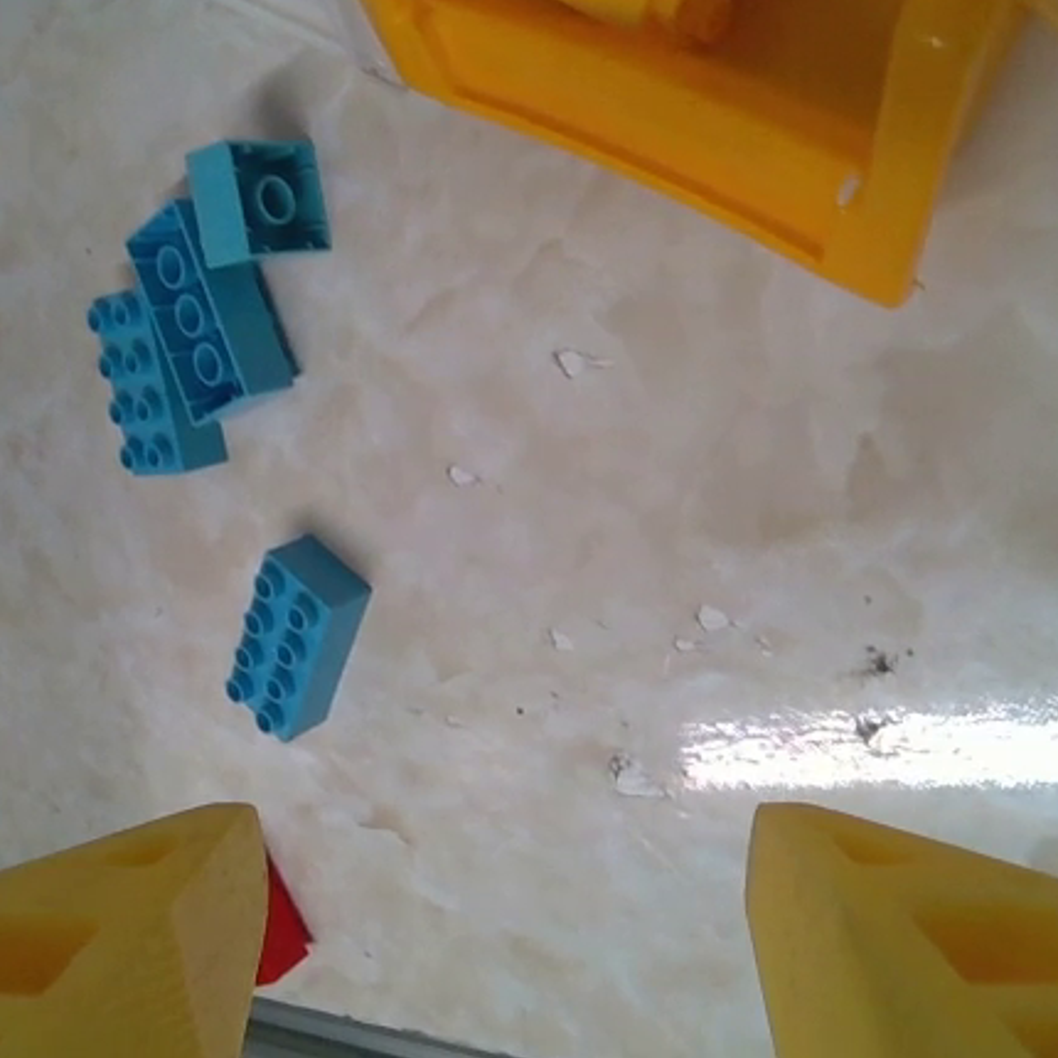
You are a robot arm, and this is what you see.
Say which is more distant from the camera: the blue lego near (311, 599) or the orange bin near (776, 55). Format: JSON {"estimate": "blue lego"}
I'd like to know the width of the blue brick near (257, 190). In centimetres, please. Format: JSON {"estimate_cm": 3.6}
How wide should I open the fingers to get around the blue lego near (311, 599)? In centimetres, please. Format: JSON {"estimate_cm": 3.7}
From the orange bin near (776, 55), how far is the blue lego near (311, 599)? In centimetres, please. Format: JSON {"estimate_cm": 19.9}
